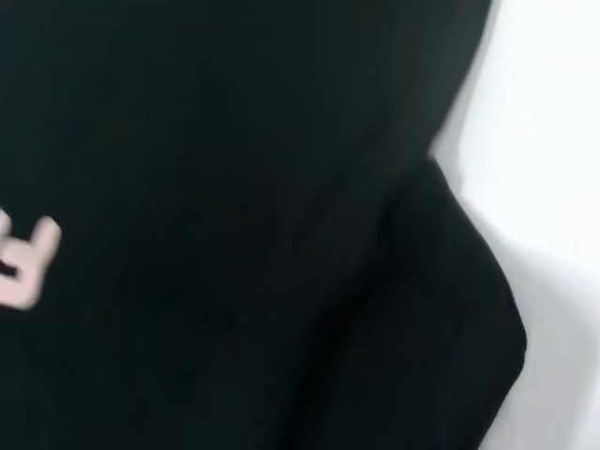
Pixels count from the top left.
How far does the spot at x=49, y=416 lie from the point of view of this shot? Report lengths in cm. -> 28.9 cm
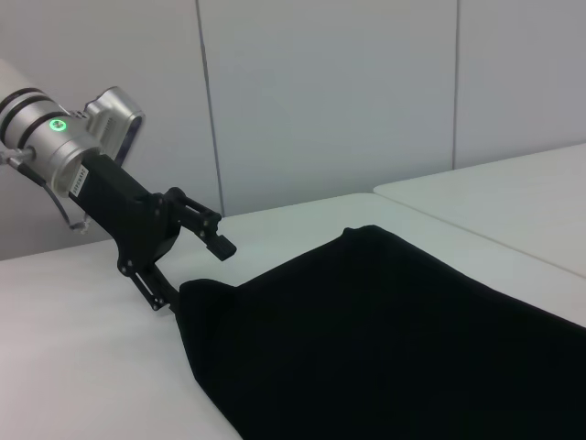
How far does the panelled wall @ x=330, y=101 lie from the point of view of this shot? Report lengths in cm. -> 83.0 cm
